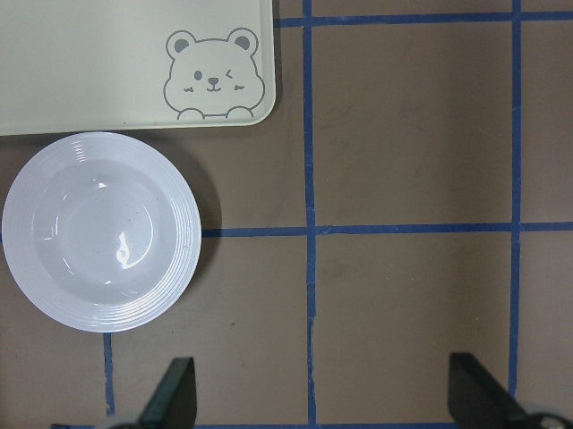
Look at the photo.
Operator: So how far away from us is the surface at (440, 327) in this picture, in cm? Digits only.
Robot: 49.3
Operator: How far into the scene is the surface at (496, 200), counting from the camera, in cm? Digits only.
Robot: 48.3
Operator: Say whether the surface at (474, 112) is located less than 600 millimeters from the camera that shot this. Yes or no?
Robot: Yes
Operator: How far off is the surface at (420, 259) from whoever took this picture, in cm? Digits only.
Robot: 48.9
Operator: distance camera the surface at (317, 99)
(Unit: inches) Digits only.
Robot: 18.9
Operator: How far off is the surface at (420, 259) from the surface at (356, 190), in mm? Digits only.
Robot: 110
